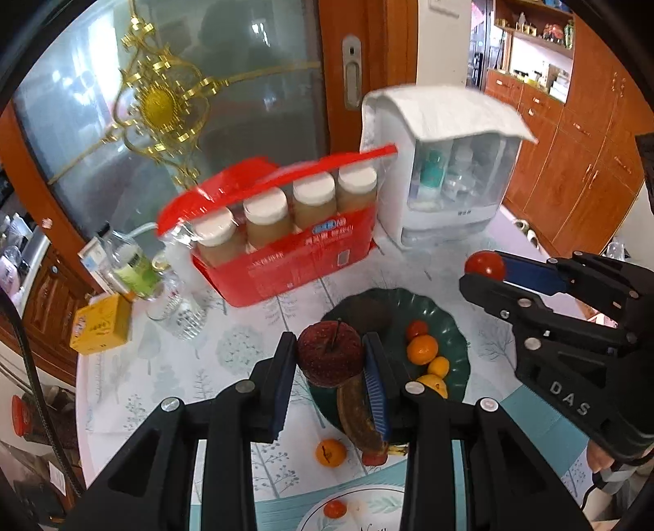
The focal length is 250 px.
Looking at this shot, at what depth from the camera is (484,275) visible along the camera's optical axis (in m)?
0.125

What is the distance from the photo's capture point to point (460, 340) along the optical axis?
338mm

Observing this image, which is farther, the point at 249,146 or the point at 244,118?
the point at 249,146

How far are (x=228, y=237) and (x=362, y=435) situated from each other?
0.938 feet

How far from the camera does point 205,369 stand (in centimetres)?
36.3

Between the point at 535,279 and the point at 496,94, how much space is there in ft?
7.195

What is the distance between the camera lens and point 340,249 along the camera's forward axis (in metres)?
0.403

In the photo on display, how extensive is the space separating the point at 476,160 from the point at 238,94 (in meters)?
0.431

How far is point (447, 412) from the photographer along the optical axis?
0.200 feet

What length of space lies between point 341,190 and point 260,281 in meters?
0.179

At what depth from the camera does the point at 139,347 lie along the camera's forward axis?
0.386m

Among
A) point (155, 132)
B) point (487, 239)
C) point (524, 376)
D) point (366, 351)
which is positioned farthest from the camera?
point (487, 239)

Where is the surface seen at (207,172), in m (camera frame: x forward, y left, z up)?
(0.431, 0.234, 0.208)

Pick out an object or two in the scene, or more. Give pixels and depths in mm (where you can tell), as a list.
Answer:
- tablecloth (229, 360): 373 mm
- red bottle pack (286, 253): 348 mm
- browned banana (360, 413): 275 mm
- dark red apple (329, 353): 103 mm
- green plate (454, 327): 352 mm
- small tomato (335, 509)

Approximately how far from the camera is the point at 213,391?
1.116 feet

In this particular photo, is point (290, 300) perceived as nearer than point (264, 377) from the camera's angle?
No

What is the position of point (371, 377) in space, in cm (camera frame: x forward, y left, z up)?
(10.0, -2.0, -4.3)

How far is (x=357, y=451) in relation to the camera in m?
0.282
